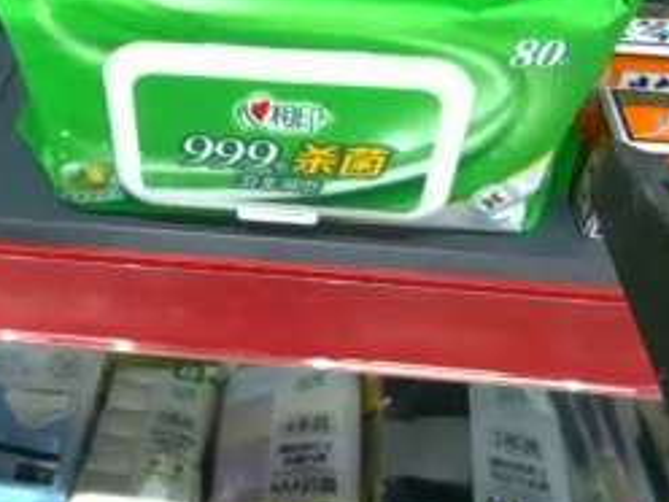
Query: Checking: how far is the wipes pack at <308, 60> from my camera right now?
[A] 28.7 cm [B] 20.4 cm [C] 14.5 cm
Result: A
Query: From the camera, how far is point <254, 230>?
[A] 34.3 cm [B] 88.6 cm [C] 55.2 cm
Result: A
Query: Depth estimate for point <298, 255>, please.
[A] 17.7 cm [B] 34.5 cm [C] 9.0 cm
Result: B
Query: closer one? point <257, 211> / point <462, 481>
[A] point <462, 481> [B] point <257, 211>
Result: B
